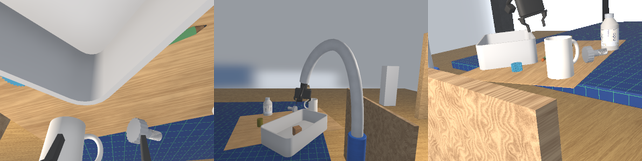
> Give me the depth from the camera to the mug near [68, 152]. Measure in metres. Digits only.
0.235
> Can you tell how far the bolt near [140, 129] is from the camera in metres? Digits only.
0.254
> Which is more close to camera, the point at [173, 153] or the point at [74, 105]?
point at [74, 105]
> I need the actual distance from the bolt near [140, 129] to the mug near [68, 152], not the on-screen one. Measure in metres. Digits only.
0.126
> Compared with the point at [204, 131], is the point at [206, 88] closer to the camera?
yes
